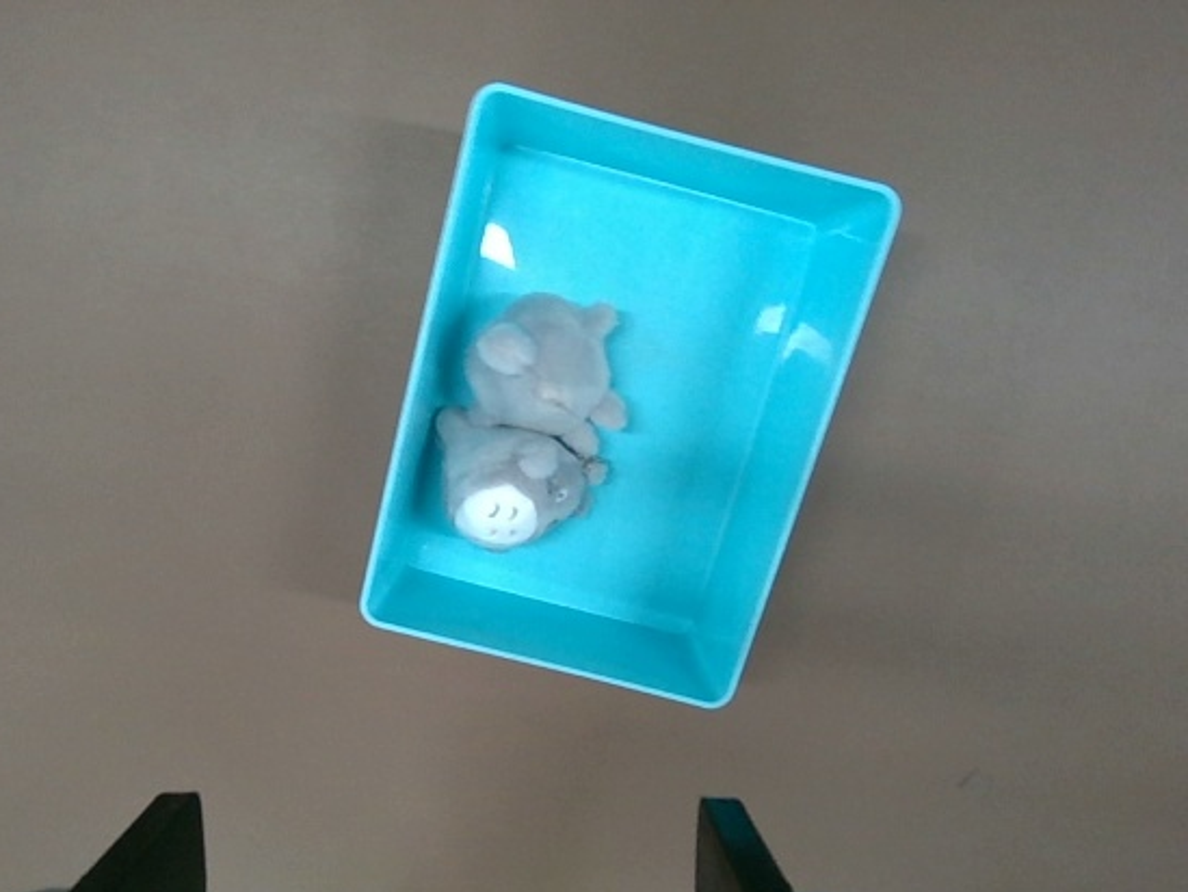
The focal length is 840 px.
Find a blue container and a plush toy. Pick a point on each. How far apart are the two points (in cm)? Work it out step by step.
Blue container: at (738, 260), depth ≈ 56.5 cm
Plush toy: at (535, 366), depth ≈ 52.1 cm
Offset across the image ≈ 16.1 cm
Depth offset = 56.5 − 52.1 = 4.4 cm
Distance = √(offset across the image² + depth offset²) = √(16.1² + 4.4²) = 16.7 cm
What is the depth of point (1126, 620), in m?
0.617
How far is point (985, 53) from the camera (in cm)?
52.9
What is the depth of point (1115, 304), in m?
0.563
